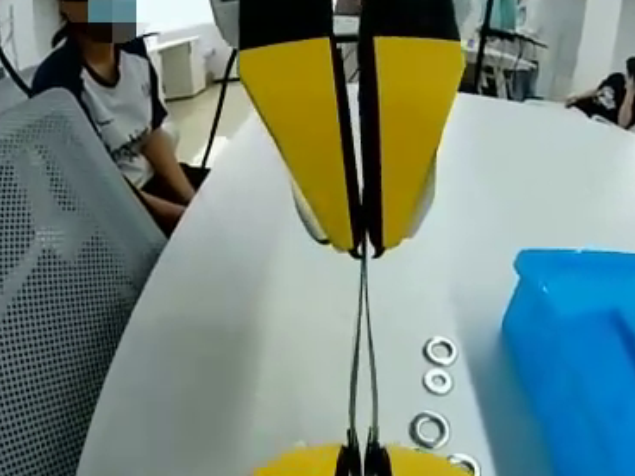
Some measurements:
Q: Please verify whether the lens is less than 7 cm from pixel 480,430.
A: No
Q: How far from the camera would you say the blue container at 632,397 is?
A: About 13.8 cm from the camera.
Q: Pixel 444,88 and the blue container at 632,397: distance?
A: Roughly 20.9 cm.
Q: Between pixel 152,230 and pixel 596,97, which is at greater depth?
A: I think pixel 596,97.
Q: From the viewpoint of this shot, is pixel 147,12 under 200 cm away?
A: No
Q: please estimate depth for pixel 615,283
A: It's about 17.7 cm away.
Q: How far off is pixel 444,88 from whoever took this picture?
A: Around 6.9 cm.
